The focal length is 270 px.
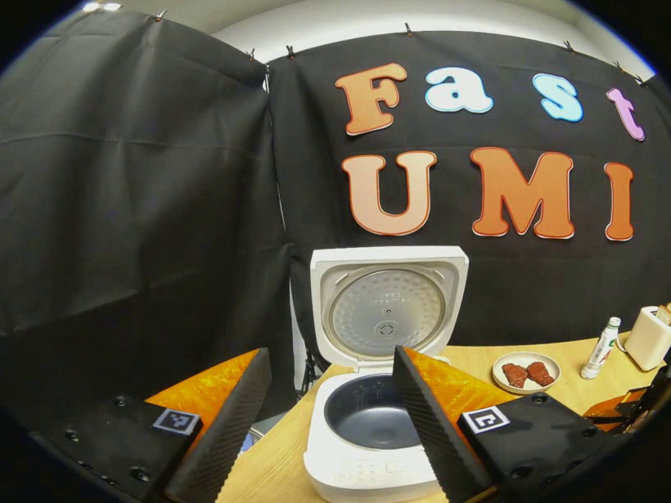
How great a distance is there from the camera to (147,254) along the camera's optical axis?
1.668ft

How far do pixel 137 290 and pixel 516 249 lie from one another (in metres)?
1.063

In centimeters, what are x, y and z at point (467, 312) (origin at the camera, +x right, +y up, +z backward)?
(44.7, -23.8, -78.4)

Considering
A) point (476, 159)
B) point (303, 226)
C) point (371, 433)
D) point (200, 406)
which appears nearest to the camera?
point (200, 406)

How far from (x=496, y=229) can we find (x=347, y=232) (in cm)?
52.2

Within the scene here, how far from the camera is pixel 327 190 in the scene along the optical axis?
3.146ft

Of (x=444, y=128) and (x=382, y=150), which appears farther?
(x=382, y=150)

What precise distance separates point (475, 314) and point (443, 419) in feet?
2.769

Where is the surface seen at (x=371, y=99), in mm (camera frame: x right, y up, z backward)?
(134, 634, -806)

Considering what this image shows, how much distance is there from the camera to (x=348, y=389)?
0.372 metres

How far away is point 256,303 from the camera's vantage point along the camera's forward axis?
0.911m

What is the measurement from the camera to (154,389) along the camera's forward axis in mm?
492

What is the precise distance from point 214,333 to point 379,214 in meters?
0.703

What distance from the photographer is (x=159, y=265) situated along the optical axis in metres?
0.546

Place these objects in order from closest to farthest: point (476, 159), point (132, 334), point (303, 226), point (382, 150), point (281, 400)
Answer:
1. point (132, 334)
2. point (476, 159)
3. point (382, 150)
4. point (303, 226)
5. point (281, 400)

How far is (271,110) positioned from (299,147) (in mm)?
274

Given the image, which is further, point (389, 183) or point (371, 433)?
point (389, 183)

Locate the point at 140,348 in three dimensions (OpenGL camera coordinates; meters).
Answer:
(-0.485, -0.280, -0.478)

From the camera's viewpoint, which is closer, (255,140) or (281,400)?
(255,140)

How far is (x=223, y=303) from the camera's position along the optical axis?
2.516ft

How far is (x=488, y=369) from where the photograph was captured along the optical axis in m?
0.563

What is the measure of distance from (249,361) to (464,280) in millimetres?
316

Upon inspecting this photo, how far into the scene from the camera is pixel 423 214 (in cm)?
80.6
